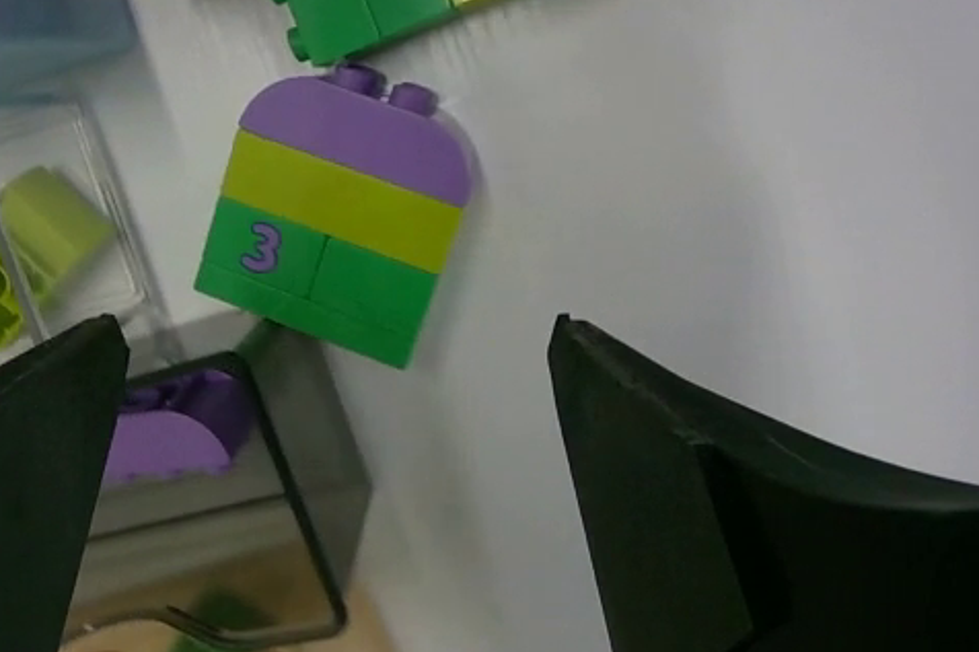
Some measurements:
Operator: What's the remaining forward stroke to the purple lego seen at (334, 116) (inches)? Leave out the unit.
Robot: 3.0
